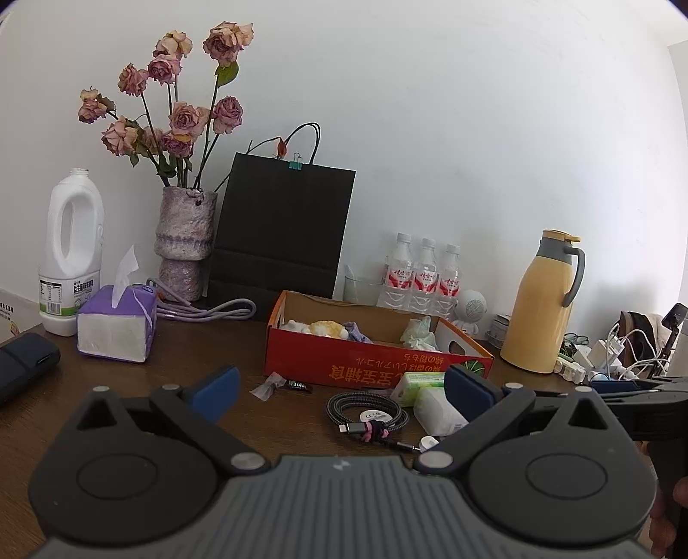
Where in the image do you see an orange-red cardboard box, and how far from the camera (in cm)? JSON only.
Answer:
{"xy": [365, 366], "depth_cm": 41.7}

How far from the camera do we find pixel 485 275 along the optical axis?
0.785 m

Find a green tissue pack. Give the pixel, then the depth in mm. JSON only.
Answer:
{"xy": [419, 381], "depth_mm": 377}

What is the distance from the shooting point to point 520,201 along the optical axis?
756mm

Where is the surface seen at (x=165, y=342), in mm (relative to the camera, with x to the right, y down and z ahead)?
(-265, 82, 425)

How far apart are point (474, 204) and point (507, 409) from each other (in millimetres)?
770

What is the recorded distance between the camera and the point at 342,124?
68.3 cm

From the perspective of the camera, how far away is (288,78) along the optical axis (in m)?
0.649

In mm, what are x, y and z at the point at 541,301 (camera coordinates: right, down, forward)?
(423, 28, 591)

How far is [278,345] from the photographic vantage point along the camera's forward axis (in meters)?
0.401

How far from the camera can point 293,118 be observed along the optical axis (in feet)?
2.198

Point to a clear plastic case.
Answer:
(438,413)

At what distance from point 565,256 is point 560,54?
0.760 meters

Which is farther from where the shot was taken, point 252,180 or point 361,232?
point 361,232

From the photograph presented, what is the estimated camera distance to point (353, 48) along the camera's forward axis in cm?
64.4

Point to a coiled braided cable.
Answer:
(365,413)

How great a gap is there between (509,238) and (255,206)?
641 millimetres

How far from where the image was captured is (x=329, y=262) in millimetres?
627

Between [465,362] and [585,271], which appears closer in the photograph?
[465,362]

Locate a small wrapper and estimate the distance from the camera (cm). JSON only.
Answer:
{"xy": [268, 385], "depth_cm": 37.3}

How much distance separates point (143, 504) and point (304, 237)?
59.6 cm

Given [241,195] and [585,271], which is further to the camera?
[585,271]
